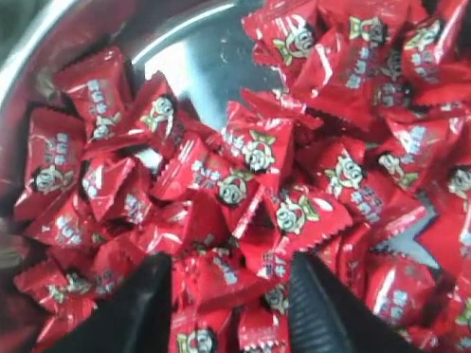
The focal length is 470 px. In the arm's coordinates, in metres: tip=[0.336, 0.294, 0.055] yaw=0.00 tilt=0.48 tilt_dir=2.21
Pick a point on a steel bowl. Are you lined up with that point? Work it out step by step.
Steel bowl: pixel (171, 9)
Going straight down, the gripper lands at: (272, 252)
Gap right in the image ~ -0.047 m
Gap up in the image ~ 0.096 m
Image right, in the arm's axes = (cos(yaw), sin(yaw)) = (cos(0.00), sin(0.00)) = (1.000, 0.000)
Image up, in the arm's axes = (-sin(yaw), cos(yaw)) = (0.000, 1.000)
Move = gap right * image right + gap up * image up = -0.047 * (1.000, 0.000) + 0.096 * (0.000, 1.000) = (-0.047, 0.096) m
Target = tip + move = (0.336, 0.294) + (-0.047, 0.096) = (0.289, 0.390) m
Distance to move = sqrt((-0.047)**2 + 0.096**2) = 0.107 m
Lined up (within 0.02 m)? 0.107 >= 0.02, so no
